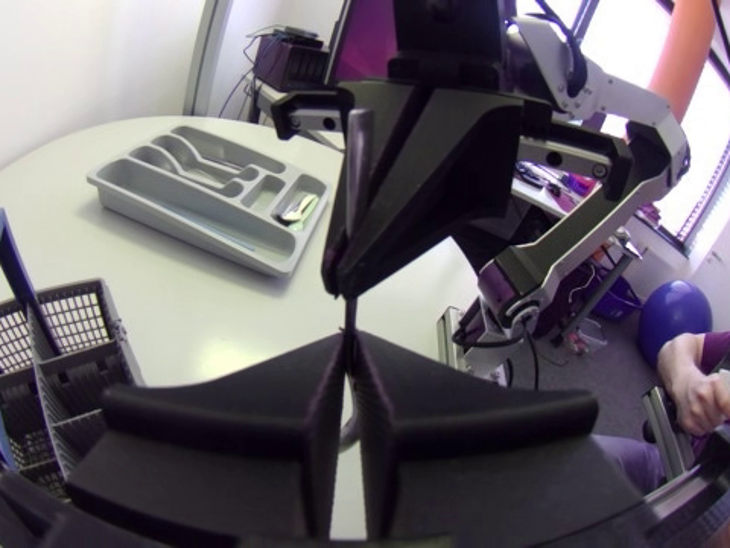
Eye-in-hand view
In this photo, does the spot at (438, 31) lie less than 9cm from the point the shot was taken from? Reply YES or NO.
NO.
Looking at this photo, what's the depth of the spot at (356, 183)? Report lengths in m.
0.08m.
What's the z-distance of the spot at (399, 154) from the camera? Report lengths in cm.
9cm.
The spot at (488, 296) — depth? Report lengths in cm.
37cm.
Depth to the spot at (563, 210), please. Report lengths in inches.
53in.
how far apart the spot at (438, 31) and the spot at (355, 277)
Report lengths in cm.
12cm.
